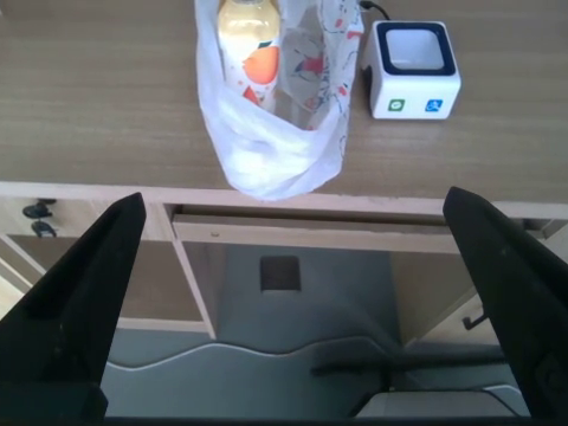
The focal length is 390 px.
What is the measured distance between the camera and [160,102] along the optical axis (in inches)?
19.20

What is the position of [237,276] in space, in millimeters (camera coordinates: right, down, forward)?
(-135, 180, 1108)

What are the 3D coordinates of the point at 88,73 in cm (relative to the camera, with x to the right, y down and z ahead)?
(-26.1, -18.5, 51.3)

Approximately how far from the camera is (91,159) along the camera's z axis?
0.430 m

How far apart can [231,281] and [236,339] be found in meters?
0.163

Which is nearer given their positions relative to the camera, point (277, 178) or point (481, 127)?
point (277, 178)

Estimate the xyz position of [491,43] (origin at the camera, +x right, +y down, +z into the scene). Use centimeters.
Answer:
(29.6, -24.3, 59.7)

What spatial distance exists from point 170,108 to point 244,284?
2.281ft

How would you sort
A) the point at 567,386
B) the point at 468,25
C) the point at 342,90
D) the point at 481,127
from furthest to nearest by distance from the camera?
the point at 468,25, the point at 481,127, the point at 342,90, the point at 567,386

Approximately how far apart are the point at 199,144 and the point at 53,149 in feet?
0.542

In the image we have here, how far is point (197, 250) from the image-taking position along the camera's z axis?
2.299 feet

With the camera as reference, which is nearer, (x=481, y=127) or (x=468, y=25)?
(x=481, y=127)

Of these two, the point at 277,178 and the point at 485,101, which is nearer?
the point at 277,178

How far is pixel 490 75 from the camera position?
55.3 centimetres

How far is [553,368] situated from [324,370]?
96.2cm

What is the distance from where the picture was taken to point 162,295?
939 millimetres

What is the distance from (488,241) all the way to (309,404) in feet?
3.055

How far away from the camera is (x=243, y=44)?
0.365 metres

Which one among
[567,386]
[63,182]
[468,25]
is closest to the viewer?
[567,386]

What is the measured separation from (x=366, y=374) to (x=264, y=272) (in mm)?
369

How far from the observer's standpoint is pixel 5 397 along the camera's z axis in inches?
2.41

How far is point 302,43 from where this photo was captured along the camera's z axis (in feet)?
1.835

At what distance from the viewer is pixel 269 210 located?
0.511m
